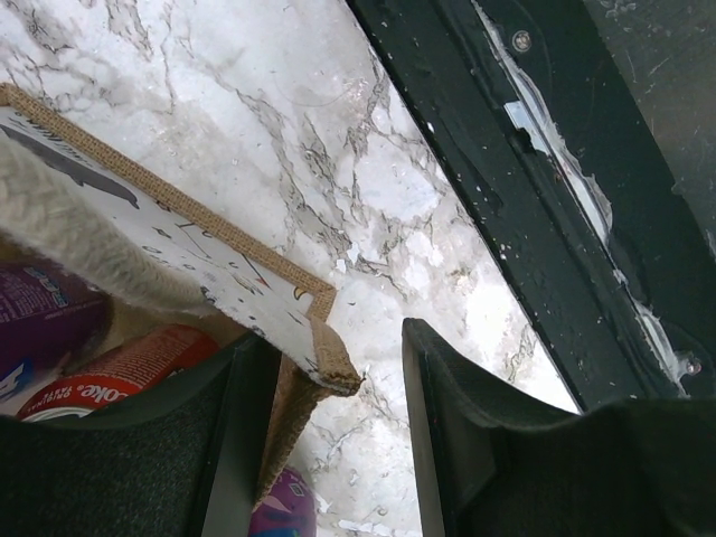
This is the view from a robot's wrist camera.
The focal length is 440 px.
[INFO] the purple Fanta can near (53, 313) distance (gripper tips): 144 millimeters
